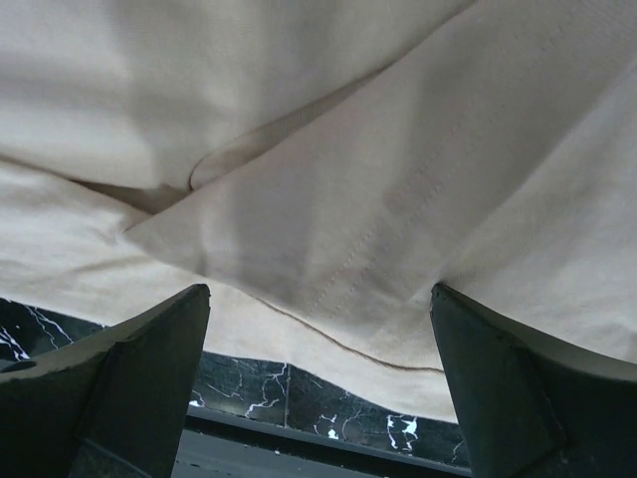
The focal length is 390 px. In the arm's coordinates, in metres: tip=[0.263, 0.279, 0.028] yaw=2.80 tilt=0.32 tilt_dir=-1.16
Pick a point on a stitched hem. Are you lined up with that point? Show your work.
Stitched hem: at (362, 247)
Going straight down, the gripper lands at: (319, 290)
Gap right in the picture ≈ 0.014 m
Gap up in the picture ≈ 0.019 m
Picture right, in the arm's axes = (cos(yaw), sin(yaw)) = (cos(2.80), sin(2.80)) = (-0.942, 0.335)
Picture up, in the arm's axes = (-sin(yaw), cos(yaw)) = (-0.335, -0.942)
Move = gap right * picture right + gap up * picture up = 0.014 * (-0.942, 0.335) + 0.019 * (-0.335, -0.942) = (-0.020, -0.013) m
Target = tip + move = (0.263, 0.279) + (-0.020, -0.013) = (0.243, 0.266) m
Length of the move = sqrt((-0.020)^2 + (-0.013)^2) = 0.024 m
Lined up (within 0.02 m)? 0.024 >= 0.02, so no
